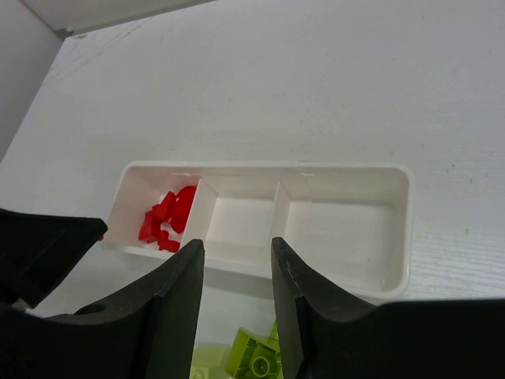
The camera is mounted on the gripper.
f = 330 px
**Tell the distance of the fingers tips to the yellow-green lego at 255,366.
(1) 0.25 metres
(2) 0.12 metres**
(2)

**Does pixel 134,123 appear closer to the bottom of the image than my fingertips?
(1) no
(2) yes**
(1)

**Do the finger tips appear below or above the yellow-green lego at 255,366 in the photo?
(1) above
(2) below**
(1)

